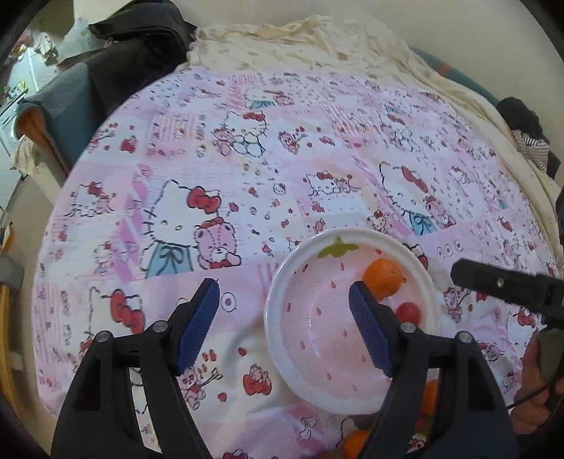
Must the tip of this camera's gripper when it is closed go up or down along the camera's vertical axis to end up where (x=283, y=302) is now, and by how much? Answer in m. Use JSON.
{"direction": "down", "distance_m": 0.036}

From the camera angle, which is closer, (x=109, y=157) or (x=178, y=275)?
(x=178, y=275)

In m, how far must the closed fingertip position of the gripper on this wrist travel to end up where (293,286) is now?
0.082

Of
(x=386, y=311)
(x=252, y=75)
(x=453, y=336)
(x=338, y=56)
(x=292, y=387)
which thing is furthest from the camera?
(x=338, y=56)

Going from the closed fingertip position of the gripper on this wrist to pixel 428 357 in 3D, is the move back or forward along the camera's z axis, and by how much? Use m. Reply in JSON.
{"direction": "back", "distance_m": 0.079}

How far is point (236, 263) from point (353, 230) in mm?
133

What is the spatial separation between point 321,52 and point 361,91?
20.55 inches

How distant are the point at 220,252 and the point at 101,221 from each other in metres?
0.156

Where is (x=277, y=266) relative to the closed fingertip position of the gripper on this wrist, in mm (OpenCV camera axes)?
(-6, 4, 82)

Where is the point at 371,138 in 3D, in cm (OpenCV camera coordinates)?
(16.4, -16.4, 35.8)

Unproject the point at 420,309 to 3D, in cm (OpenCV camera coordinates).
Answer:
(16.1, 9.7, 20.5)

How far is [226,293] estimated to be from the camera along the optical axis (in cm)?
18.9

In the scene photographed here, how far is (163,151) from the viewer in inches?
10.77

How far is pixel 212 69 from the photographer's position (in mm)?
543

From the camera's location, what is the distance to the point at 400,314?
19.3cm

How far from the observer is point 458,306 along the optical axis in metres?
0.204

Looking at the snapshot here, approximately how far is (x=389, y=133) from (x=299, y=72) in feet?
1.304

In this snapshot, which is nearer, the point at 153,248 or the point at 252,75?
the point at 153,248

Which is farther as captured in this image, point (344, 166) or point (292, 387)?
point (344, 166)

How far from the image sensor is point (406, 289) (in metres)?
0.224

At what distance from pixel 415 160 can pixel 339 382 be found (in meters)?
0.378

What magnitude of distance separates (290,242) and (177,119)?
0.302 m

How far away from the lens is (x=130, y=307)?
0.158 meters

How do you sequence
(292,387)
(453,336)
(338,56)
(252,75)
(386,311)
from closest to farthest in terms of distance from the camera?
(386,311) < (292,387) < (453,336) < (252,75) < (338,56)

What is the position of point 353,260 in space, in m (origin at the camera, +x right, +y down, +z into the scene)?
(0.081, 0.039, 0.241)

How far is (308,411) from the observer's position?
0.144 metres

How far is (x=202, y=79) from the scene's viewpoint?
44.6 cm
